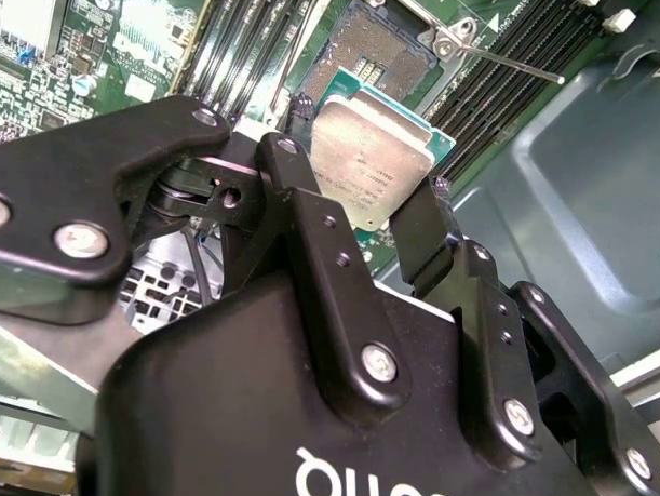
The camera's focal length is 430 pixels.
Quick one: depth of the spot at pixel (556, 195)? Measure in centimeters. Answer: About 20.1 cm.
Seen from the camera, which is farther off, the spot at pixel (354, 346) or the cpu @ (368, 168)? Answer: The cpu @ (368, 168).
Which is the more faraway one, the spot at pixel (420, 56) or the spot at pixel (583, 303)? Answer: The spot at pixel (420, 56).
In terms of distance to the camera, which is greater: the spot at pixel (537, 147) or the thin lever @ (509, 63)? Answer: The spot at pixel (537, 147).
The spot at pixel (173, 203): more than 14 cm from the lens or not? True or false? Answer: False.
